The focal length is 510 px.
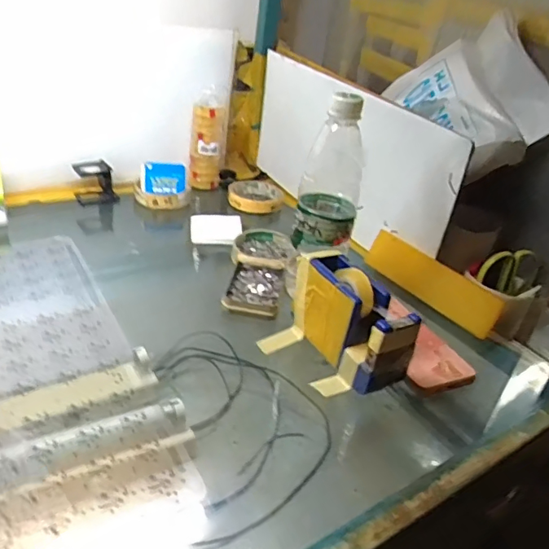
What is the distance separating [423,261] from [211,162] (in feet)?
1.284

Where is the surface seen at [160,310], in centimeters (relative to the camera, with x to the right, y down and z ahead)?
(-18.1, 5.8, 81.2)

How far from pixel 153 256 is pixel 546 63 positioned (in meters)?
0.601

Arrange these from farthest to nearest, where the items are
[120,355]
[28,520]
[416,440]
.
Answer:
[416,440] → [120,355] → [28,520]

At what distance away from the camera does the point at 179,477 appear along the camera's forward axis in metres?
0.364

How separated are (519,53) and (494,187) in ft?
0.542

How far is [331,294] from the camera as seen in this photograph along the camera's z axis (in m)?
0.477

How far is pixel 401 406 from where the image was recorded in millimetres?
690

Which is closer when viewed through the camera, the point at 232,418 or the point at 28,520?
the point at 28,520

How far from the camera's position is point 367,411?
69.0 cm

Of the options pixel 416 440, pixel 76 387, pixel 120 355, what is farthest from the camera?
pixel 416 440

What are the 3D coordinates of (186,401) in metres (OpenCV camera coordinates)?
(-0.115, 0.166, 0.662)

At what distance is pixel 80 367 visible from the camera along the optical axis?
17.68 inches

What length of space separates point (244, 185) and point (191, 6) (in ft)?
0.929

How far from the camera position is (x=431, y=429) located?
673 mm

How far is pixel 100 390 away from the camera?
42.5 centimetres

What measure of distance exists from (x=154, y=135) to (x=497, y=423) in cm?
63.9

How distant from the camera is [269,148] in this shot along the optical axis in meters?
0.909

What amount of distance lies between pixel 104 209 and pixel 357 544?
0.598 m

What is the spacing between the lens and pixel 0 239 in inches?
26.70

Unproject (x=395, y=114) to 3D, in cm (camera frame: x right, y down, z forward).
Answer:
(15.0, -19.9, 63.4)

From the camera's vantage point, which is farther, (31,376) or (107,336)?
(107,336)
